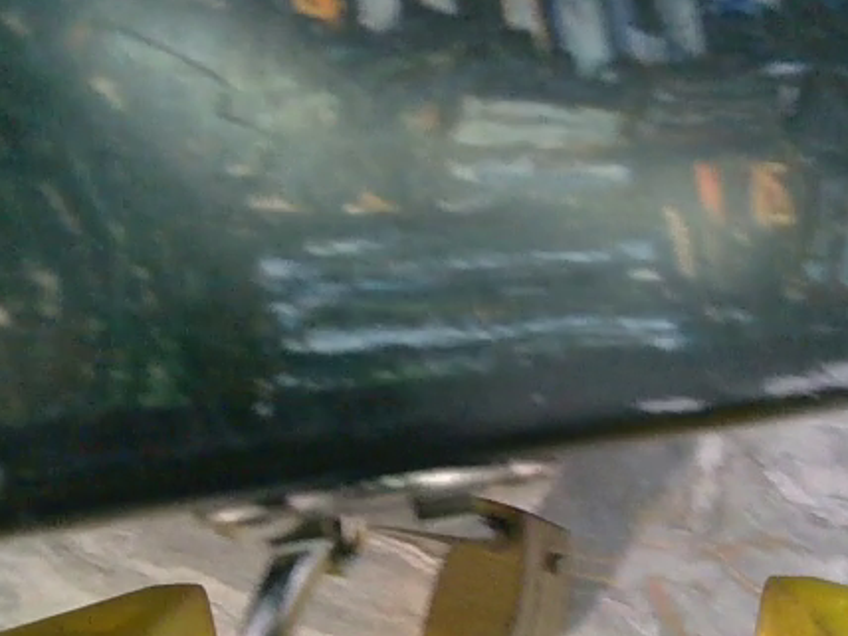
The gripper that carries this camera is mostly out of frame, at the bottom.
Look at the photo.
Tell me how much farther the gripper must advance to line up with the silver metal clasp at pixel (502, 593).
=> 1.0 centimetres
